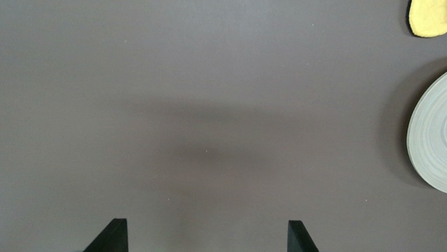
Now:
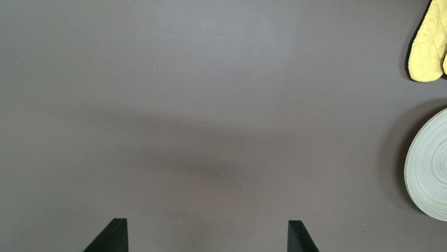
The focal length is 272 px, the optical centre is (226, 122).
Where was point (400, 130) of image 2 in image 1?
[402, 94]
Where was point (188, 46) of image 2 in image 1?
[158, 16]
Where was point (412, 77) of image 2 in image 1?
[414, 32]
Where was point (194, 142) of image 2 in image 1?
[174, 118]
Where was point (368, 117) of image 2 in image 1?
[364, 82]
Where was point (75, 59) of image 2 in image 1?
[48, 38]
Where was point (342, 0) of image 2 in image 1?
out of view
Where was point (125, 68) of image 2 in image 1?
[98, 44]
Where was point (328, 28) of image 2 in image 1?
out of view
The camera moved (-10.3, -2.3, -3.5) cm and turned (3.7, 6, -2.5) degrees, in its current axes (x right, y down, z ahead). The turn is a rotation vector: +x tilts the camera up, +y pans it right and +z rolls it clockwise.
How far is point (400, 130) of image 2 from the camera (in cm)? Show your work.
Same point in image 1: (402, 94)
Lens distortion: small
With the camera's turn undone = (402, 94) rotated by (-3.7, -6, 2.5) degrees = (364, 119)
Disparity in x = 364 - 400 = -36 px
Pixels from centre = 364 - 226 = 138 px
Depth = (focal length * move right - pixels from centre * move ahead) / disparity = (272 * (-10.3) - 138 * (-3.5)) / (-36) = (-2801.6 - (-483)) / (-36) = -2318.6 / (-36) = 64.4 cm
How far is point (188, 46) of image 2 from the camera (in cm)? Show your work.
Same point in image 1: (158, 16)
Lens distortion: small
With the camera's turn undone = (158, 16) rotated by (-3.7, -6, 2.5) degrees = (133, 29)
Disparity in x = 133 - 188 = -55 px
Pixels from centre = 133 - 226 = -93 px
Depth = (focal length * move right - pixels from centre * move ahead) / disparity = (272 * (-10.3) - (-93) * (-3.5)) / (-55) = (-2801.6 - 325.5) / (-55) = -3127.1 / (-55) = 56.9 cm
